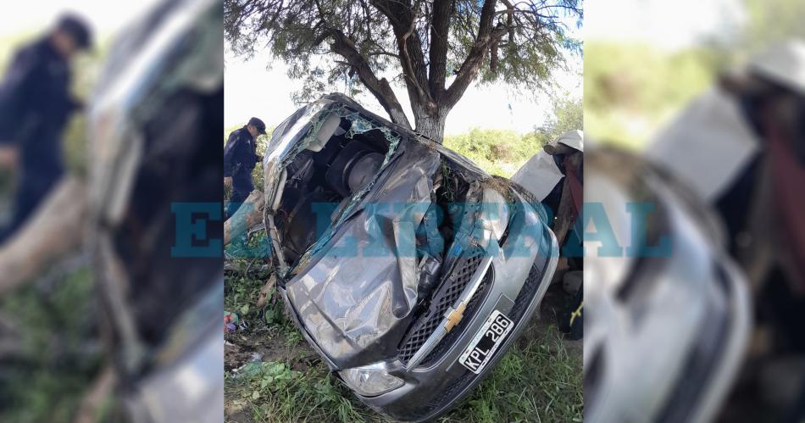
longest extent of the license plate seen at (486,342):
0.31 metres.
